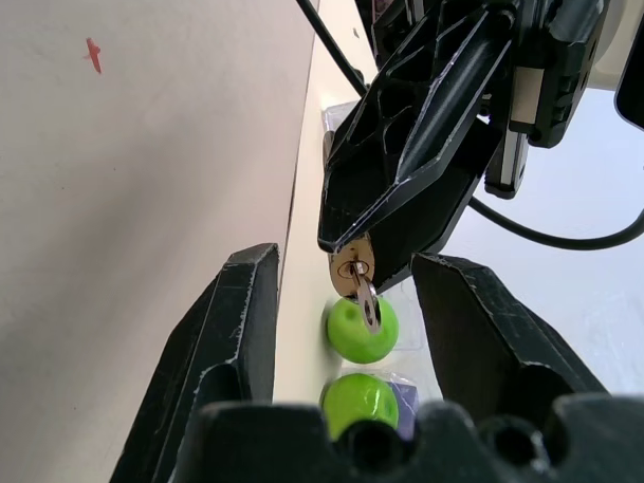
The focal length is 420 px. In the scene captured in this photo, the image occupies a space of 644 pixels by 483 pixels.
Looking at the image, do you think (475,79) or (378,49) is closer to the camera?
(475,79)

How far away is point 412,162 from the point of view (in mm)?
89

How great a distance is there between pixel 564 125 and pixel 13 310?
19.2 cm

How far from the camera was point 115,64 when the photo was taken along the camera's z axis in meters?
0.203

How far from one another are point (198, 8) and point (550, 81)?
0.248m

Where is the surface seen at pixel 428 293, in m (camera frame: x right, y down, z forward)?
(0.025, 0.012, 0.099)

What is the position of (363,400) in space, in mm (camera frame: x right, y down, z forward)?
(36, 140, 367)

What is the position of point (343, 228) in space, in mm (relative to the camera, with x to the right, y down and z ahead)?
(5, -3, 88)

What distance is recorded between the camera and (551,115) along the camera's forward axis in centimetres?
11.3

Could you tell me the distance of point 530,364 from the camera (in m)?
0.062

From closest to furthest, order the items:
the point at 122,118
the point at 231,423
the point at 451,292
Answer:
the point at 231,423 → the point at 451,292 → the point at 122,118

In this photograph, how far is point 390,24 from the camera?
12.6 cm

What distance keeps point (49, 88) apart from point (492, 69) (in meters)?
0.168

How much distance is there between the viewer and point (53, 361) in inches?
6.31

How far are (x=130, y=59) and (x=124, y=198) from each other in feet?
0.242

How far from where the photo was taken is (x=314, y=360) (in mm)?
410

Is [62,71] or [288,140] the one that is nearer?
[62,71]

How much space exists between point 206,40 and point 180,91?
0.186 ft

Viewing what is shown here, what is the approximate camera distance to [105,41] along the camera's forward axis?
0.197 metres

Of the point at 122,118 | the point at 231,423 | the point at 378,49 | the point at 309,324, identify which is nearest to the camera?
the point at 231,423

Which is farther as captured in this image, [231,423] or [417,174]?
[417,174]

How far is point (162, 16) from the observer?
0.781 feet
